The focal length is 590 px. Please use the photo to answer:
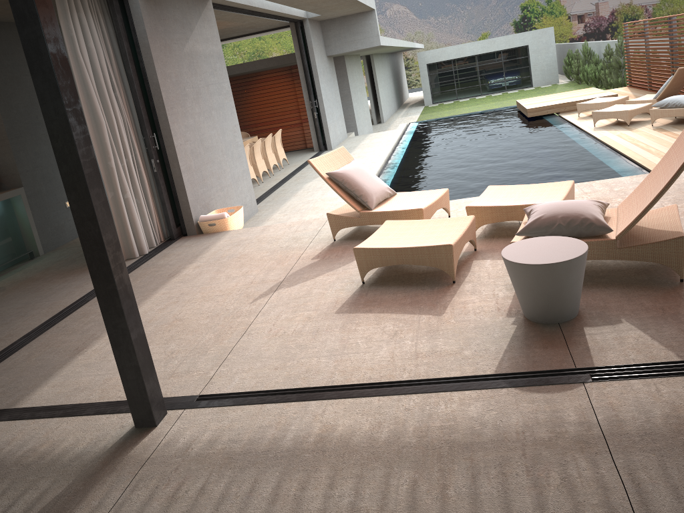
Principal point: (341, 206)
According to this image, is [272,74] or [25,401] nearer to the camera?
[25,401]

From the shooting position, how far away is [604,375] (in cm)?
274

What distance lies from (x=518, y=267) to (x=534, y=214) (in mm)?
825

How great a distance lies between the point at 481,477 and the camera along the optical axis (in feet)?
7.31

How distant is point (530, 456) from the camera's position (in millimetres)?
2292

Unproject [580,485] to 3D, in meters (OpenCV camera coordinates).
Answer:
(0.85, 0.99, 2.10)

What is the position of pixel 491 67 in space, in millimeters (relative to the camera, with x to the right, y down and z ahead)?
(7664, -7144, 30302)

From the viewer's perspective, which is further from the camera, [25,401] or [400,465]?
[25,401]

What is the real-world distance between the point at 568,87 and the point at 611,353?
25.7 meters

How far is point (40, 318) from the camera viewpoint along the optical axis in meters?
5.07

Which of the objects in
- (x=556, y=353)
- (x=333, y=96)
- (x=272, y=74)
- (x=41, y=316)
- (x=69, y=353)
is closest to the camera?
(x=556, y=353)

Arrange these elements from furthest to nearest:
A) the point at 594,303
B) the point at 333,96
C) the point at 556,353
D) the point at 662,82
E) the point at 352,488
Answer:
the point at 333,96 → the point at 662,82 → the point at 594,303 → the point at 556,353 → the point at 352,488

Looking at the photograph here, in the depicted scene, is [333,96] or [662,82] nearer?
[662,82]

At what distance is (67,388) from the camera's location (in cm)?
369

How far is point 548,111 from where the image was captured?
1380 centimetres

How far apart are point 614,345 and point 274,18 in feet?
36.4

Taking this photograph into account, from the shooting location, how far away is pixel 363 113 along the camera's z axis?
67.9 feet

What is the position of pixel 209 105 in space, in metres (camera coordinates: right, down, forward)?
(-1.81, -1.39, 8.04)

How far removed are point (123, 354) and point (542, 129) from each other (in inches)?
423

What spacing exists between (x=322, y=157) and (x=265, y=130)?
14.4 m

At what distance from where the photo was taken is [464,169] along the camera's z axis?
9544 millimetres

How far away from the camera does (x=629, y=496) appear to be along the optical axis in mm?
2009

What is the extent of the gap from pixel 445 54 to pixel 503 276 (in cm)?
2789
